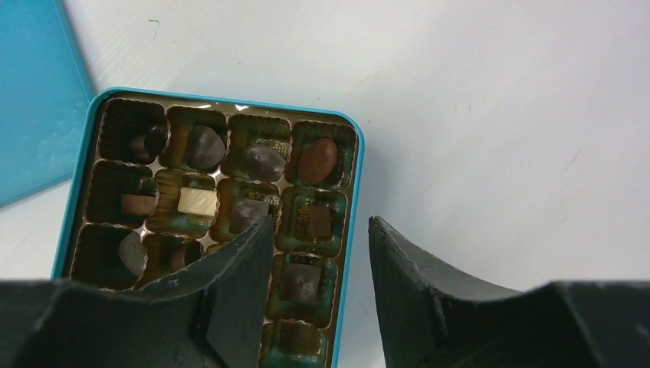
In the photo, does the teal box seen at <132, 113> sit to the right or to the left of the fingertips?
=> left
Give the sideways direction in the photo in which the lid must be moved to align with the gripper.
=> right
If the gripper travels 0.35 meters the way it's pointing, do its fingertips stop short of the point level with the lid? Answer yes or no.
=> no
